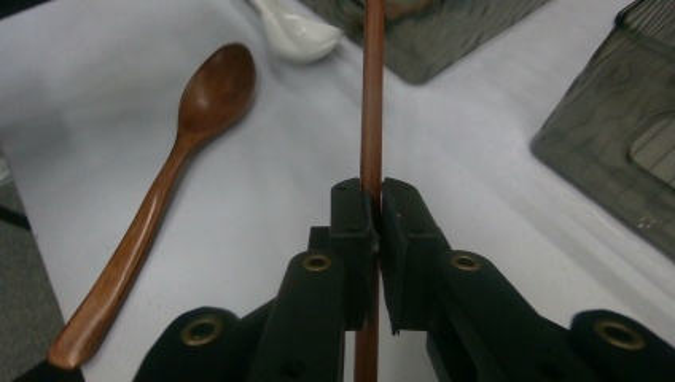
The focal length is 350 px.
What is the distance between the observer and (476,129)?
199mm

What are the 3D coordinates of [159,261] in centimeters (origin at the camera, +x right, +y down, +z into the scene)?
(-8.4, 3.4, 16.4)

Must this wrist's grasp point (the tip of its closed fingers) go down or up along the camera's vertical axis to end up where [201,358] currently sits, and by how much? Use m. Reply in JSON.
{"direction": "down", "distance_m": 0.018}

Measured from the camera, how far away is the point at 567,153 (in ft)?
0.56

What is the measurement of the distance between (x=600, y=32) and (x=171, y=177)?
0.30m

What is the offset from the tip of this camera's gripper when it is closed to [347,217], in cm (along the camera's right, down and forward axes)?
(-0.6, 0.0, -3.1)

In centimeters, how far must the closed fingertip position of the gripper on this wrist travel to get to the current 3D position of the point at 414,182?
7.8

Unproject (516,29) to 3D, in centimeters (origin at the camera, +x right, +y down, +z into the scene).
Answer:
(12.8, -11.5, 24.5)

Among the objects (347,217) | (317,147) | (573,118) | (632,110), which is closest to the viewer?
(347,217)

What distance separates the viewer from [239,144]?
0.647 ft

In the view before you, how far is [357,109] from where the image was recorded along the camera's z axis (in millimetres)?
209

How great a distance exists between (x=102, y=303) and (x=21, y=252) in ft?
3.18

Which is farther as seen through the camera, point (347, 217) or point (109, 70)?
point (109, 70)

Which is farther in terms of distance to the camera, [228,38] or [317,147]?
[228,38]

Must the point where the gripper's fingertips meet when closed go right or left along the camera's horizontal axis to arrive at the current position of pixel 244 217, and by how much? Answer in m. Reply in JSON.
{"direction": "left", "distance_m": 0.055}

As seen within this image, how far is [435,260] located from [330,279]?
2.3cm

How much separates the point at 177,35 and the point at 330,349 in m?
0.27

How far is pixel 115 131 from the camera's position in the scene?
206 mm

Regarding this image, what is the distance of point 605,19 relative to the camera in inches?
9.82

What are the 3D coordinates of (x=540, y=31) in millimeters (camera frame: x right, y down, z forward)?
(144, -113, 244)

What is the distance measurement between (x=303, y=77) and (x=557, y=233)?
0.554ft

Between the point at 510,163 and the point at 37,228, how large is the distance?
25.0 cm

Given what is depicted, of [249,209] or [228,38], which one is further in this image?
[228,38]

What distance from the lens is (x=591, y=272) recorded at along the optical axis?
0.16 metres

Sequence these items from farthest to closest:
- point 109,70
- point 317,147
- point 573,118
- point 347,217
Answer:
point 109,70, point 317,147, point 573,118, point 347,217

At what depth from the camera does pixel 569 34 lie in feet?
0.79

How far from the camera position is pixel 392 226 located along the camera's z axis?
83mm
